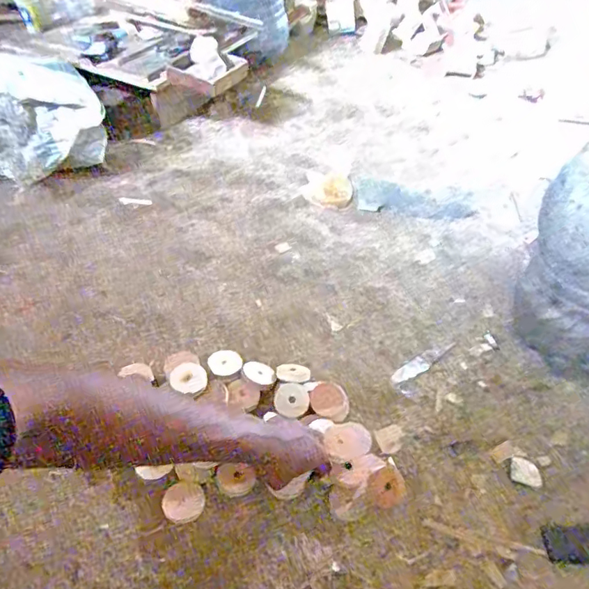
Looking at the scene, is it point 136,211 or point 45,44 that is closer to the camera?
point 136,211

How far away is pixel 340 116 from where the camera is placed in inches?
57.56

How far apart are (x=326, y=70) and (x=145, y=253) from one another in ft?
3.283

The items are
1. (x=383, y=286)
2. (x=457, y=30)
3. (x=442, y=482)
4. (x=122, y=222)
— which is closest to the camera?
(x=442, y=482)

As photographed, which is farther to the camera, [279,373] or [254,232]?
[254,232]

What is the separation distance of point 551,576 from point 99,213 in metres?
1.008

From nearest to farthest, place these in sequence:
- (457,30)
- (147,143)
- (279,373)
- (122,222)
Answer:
(279,373), (122,222), (147,143), (457,30)

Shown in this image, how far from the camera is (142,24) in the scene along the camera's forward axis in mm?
1326

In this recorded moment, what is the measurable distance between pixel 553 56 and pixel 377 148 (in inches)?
40.91

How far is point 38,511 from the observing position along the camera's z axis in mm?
612

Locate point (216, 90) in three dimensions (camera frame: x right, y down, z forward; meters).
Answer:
(-0.202, -0.526, 1.302)

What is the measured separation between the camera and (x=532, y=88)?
1.577 m

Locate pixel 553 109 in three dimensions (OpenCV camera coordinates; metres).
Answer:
(0.772, -0.552, 1.506)

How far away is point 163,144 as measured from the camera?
4.467ft

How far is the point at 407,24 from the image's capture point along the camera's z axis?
6.301 ft

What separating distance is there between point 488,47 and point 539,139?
2.259 feet

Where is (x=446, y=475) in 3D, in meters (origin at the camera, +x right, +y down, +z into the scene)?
(0.204, 0.244, 0.678)

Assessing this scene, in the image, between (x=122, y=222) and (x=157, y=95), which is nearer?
(x=122, y=222)

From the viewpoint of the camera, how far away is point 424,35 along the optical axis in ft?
6.279

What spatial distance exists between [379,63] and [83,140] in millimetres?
1108

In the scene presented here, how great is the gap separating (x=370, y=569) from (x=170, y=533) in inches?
9.53

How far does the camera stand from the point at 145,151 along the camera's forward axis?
4.376ft

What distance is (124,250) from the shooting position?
102.3 cm
